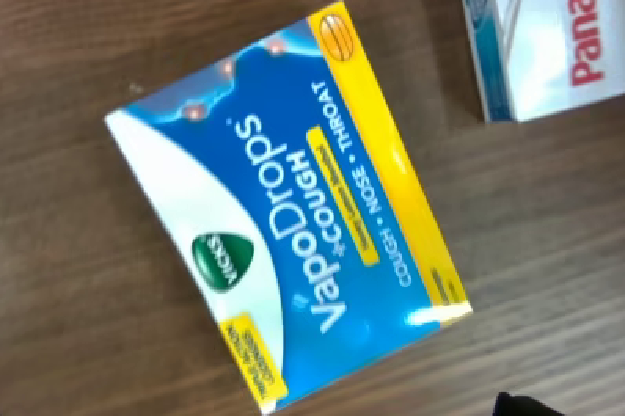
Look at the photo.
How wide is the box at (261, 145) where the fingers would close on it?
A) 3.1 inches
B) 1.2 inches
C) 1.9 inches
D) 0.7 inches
A) 3.1 inches
